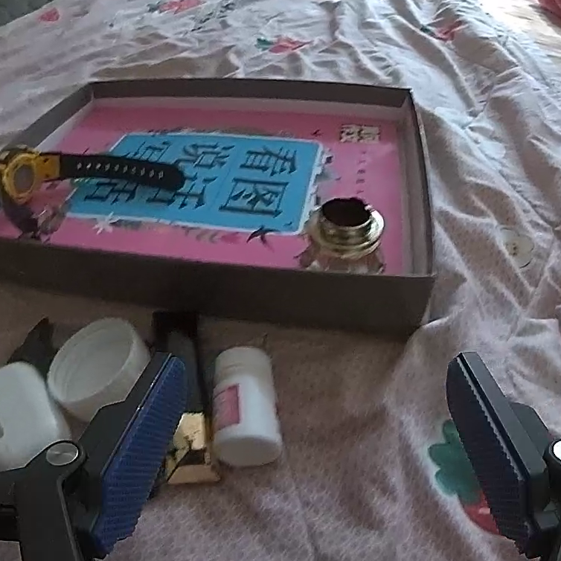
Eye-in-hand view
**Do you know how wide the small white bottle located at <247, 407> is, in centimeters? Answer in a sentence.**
The small white bottle located at <247, 407> is approximately 2.6 cm in width.

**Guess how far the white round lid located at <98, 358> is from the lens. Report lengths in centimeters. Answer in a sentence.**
The distance from the camera to the white round lid located at <98, 358> is 18.2 cm.

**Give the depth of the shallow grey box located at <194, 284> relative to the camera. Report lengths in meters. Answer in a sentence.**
The distance between the lens and the shallow grey box located at <194, 284> is 0.209 m.

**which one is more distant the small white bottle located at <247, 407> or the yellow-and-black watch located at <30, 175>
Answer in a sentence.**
Looking at the small white bottle located at <247, 407> and the yellow-and-black watch located at <30, 175>, the one further back is the yellow-and-black watch.

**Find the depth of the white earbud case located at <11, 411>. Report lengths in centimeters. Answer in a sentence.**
The z-distance from the camera to the white earbud case located at <11, 411> is 15.9 cm.

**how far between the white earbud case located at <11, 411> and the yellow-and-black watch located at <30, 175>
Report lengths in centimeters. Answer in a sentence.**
From the white earbud case located at <11, 411> to the yellow-and-black watch located at <30, 175> it is 18.1 cm.

